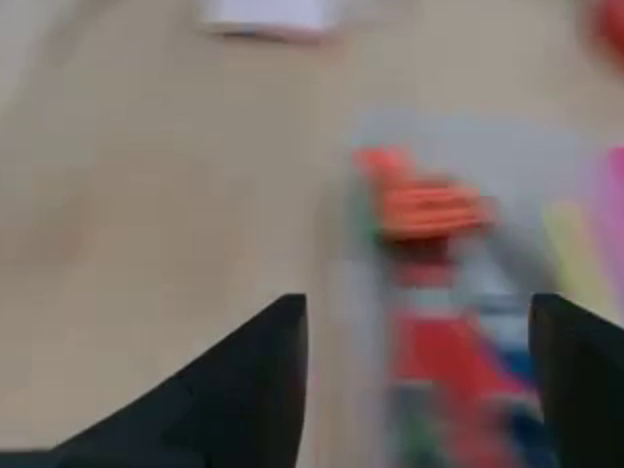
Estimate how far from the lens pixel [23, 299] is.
Pixel [23, 299] sits about 25.8 cm away.
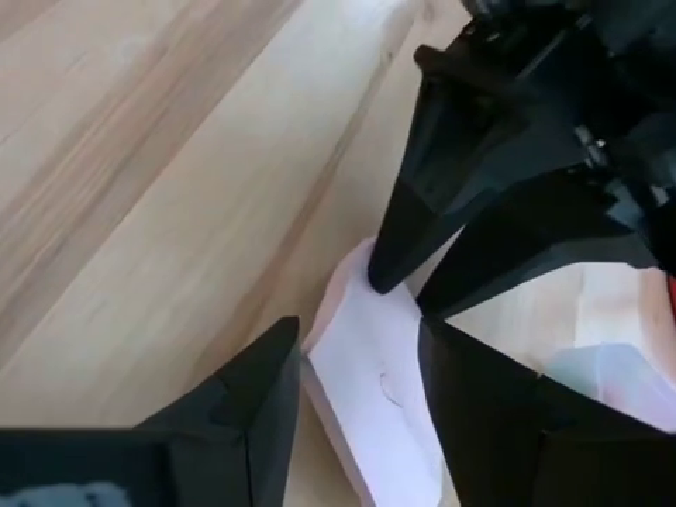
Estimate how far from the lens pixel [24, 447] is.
Pixel [24, 447] sits about 3.4 cm away.
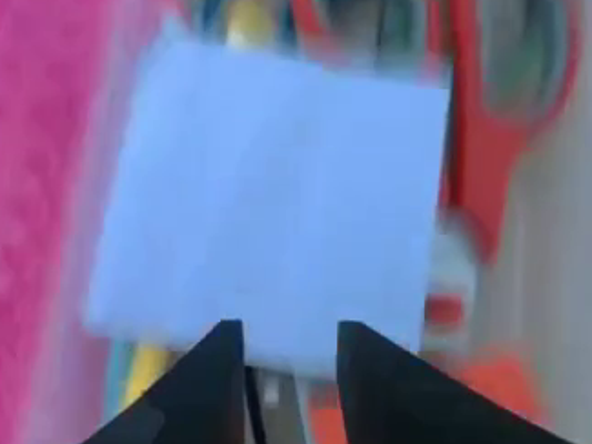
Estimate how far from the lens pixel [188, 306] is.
Pixel [188, 306] sits about 13.8 cm away.
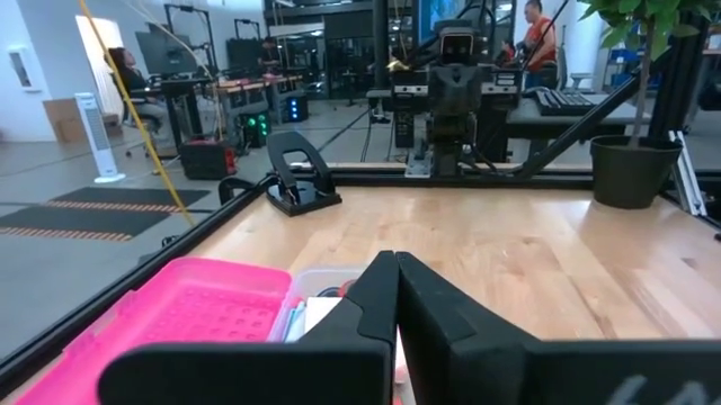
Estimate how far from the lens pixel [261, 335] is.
Pixel [261, 335] sits about 33.3 cm away.
